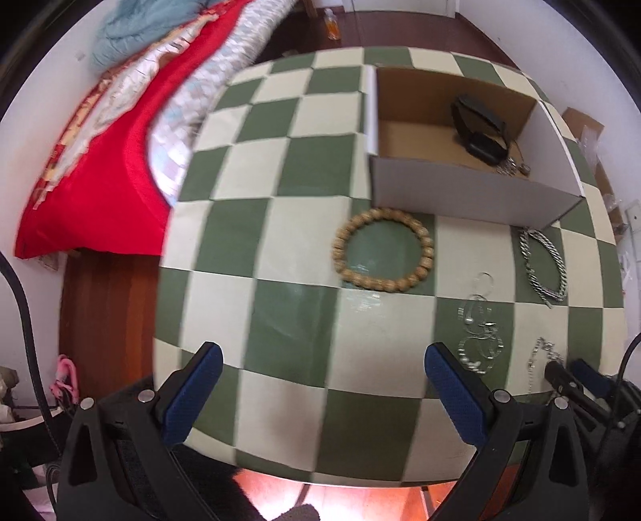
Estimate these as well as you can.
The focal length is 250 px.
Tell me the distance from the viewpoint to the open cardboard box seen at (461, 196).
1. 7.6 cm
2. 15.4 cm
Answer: 2. 15.4 cm
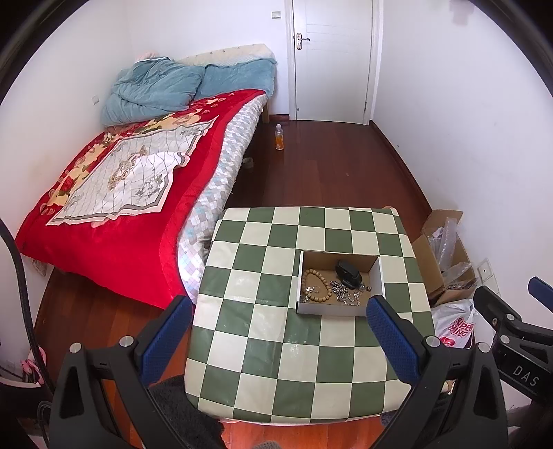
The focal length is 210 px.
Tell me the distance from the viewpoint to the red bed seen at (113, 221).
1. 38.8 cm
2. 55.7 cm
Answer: 2. 55.7 cm
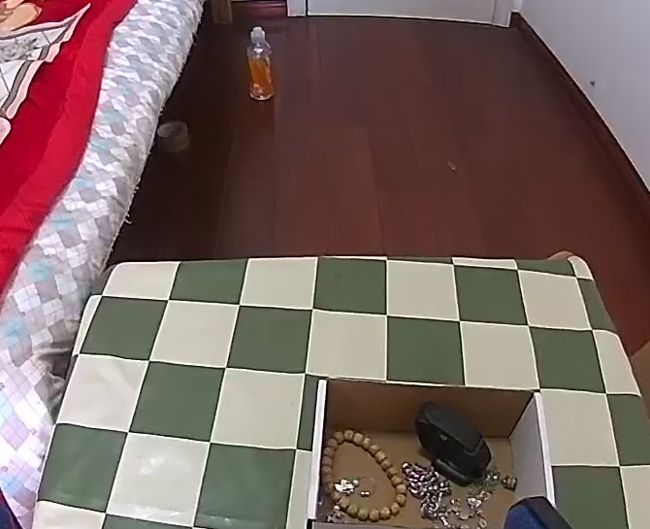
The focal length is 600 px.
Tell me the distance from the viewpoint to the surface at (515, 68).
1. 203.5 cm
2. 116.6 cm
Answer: 1. 203.5 cm
